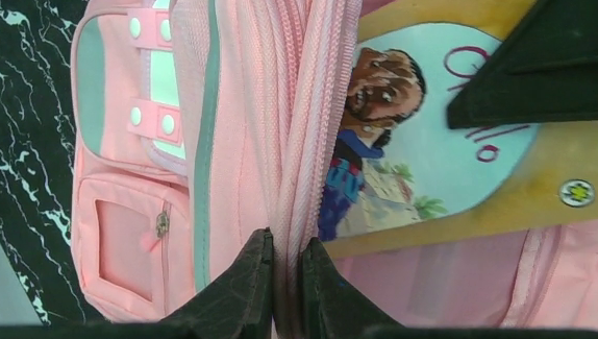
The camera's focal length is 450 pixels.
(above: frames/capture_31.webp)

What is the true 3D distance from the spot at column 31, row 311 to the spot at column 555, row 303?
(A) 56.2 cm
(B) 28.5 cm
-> A
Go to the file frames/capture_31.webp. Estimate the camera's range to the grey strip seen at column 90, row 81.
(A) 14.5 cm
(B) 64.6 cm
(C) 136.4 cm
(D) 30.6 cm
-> D
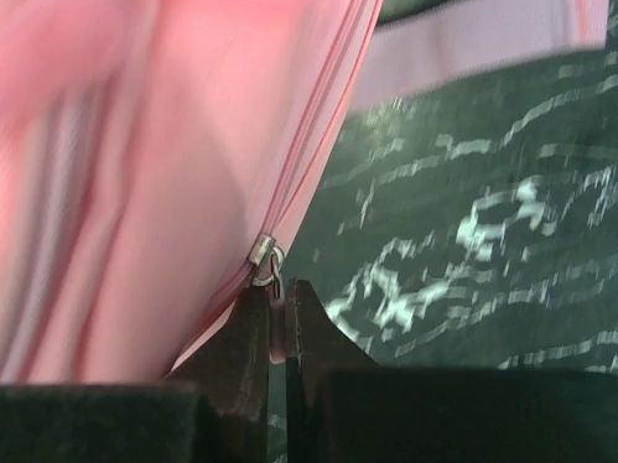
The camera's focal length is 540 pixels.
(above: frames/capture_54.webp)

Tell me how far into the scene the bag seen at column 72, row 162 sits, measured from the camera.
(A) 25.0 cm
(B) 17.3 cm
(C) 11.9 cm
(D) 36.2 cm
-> B
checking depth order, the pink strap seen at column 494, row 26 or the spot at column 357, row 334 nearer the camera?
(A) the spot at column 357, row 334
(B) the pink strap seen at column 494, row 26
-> B
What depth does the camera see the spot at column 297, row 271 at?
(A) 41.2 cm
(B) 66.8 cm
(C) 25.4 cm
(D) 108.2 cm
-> C
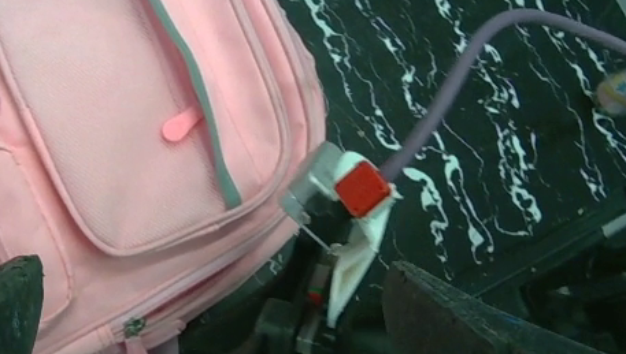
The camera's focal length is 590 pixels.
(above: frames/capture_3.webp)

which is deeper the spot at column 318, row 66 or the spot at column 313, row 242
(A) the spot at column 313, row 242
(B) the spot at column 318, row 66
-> B
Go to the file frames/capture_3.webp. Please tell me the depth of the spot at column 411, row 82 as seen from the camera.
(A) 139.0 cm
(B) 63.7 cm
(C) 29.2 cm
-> B
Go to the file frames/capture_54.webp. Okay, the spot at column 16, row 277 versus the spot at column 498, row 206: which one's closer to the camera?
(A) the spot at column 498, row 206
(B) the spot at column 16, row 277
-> B
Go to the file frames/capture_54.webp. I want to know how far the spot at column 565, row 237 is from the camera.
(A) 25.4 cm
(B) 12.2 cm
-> A
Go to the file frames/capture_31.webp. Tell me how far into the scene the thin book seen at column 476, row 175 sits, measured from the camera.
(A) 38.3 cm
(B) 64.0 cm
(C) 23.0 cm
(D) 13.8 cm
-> C
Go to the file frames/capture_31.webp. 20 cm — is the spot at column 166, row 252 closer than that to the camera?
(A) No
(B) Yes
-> A
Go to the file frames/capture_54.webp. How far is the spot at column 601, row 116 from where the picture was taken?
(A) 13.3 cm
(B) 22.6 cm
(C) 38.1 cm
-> B
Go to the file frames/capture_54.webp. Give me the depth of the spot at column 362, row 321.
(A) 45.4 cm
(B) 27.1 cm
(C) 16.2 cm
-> B
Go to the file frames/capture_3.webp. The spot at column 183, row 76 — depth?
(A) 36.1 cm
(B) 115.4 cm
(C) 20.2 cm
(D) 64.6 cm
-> A
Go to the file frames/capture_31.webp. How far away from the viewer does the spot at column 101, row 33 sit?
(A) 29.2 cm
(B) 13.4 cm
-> A
